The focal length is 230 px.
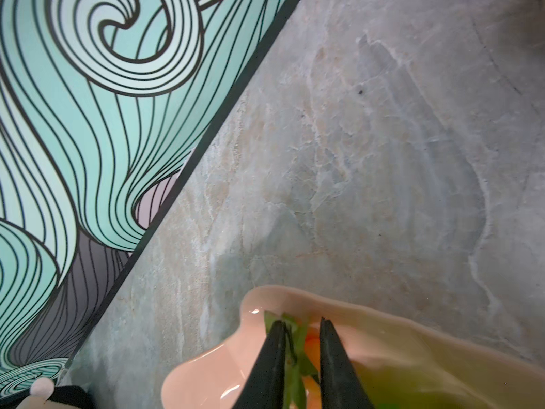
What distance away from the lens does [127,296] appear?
0.348 metres

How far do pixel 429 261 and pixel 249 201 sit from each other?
0.468ft

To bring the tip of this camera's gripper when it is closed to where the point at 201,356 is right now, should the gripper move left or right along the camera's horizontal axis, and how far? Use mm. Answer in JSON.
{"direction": "left", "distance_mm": 51}

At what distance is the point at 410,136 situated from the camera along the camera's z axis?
127 mm

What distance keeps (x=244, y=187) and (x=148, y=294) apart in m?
0.202

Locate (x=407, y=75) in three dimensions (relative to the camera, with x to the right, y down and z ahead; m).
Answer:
(0.082, -0.074, 0.130)

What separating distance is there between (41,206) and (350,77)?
330 millimetres

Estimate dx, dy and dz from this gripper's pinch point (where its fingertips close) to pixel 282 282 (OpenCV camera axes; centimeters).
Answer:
(-0.2, 0.7, 8.7)

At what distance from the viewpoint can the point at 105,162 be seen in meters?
0.270

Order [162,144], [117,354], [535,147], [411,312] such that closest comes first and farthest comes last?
[535,147], [411,312], [162,144], [117,354]

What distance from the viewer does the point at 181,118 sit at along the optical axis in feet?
0.878

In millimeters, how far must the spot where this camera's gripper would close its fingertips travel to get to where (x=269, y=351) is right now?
28

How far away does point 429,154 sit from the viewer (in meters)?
0.120

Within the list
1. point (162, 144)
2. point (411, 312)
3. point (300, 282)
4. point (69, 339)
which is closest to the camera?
point (411, 312)

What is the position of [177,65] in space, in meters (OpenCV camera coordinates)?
(-0.088, -0.123, 0.230)

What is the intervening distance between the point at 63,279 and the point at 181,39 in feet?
1.159

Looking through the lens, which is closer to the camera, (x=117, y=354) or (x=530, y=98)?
(x=530, y=98)

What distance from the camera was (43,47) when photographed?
0.188 metres

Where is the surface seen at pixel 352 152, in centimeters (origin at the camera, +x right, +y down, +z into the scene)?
(5.5, -3.3, 15.0)

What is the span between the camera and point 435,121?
119 mm

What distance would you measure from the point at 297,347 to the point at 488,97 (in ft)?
0.480

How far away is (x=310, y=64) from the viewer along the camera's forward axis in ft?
0.575

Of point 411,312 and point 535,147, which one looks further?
point 411,312

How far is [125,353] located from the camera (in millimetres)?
341

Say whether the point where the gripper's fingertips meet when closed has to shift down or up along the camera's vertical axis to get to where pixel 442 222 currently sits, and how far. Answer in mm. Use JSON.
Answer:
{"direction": "up", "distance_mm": 40}

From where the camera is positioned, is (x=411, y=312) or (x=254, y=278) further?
(x=254, y=278)

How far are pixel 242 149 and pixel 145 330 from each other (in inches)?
9.89
